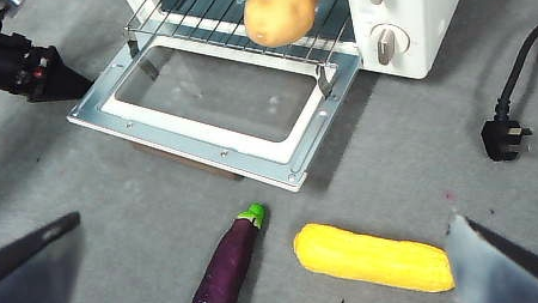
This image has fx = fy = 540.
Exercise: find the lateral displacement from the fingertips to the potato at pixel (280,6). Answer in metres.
0.013m to the right
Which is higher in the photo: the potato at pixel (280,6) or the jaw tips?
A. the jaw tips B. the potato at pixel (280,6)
B.
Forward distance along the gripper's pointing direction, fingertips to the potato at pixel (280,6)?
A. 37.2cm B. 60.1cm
A.
